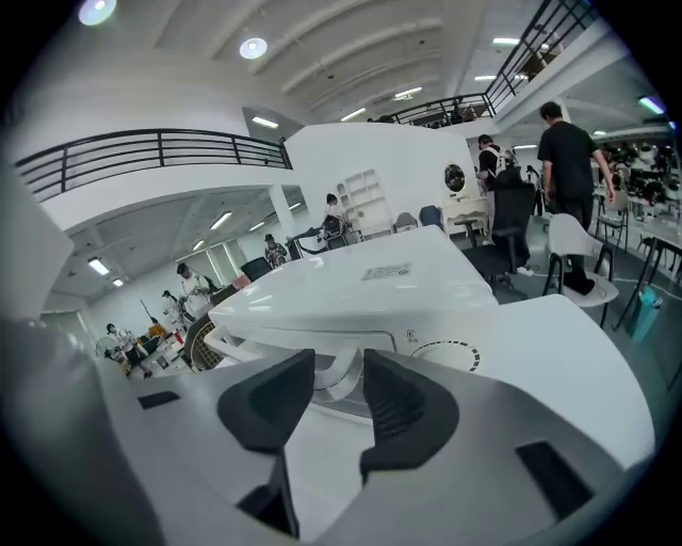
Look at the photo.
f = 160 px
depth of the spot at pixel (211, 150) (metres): 2.12
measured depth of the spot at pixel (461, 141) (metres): 2.19
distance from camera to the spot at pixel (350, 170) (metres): 3.16
